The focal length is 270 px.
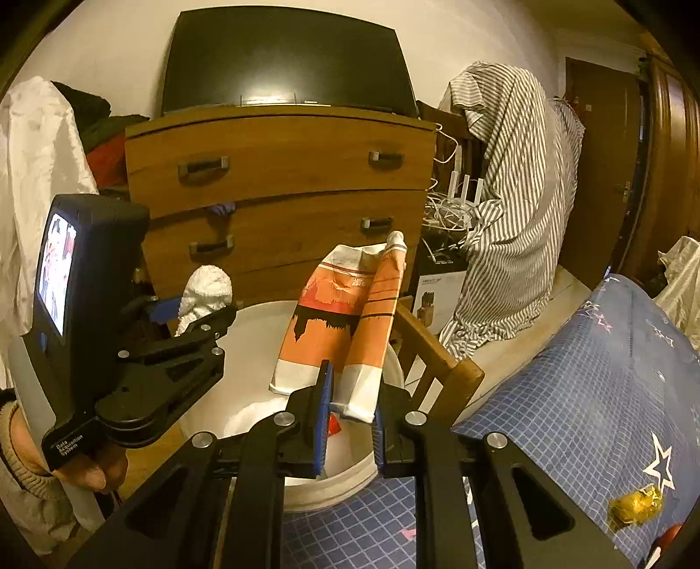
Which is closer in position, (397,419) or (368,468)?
(397,419)

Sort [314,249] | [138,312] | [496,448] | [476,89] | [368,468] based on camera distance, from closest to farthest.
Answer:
[496,448], [138,312], [368,468], [314,249], [476,89]

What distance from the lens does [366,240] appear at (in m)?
0.741

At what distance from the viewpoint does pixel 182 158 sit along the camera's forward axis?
0.399 m

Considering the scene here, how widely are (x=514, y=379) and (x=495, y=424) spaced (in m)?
0.105

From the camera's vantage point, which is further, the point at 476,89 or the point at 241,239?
the point at 476,89

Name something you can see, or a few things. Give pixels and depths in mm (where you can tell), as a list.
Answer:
- striped shirt [516, 197]: 956 mm
- dark TV [284, 61]
- gold wrapper [635, 503]

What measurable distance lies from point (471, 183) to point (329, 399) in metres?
1.208

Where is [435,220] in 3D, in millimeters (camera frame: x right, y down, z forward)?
(291, -266, 857)

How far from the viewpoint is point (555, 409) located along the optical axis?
253 millimetres

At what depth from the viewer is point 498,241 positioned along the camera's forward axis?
0.942 metres

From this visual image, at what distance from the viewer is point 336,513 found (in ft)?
0.573

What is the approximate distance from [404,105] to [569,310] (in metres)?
1.626

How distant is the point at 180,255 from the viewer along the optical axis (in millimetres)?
515

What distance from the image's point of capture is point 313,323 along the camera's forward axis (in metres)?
0.133

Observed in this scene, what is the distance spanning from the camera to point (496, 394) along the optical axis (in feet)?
0.982

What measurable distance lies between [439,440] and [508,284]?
3.909 feet

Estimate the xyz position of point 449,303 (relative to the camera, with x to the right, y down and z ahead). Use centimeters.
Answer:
(40.0, 2.1, 102.3)
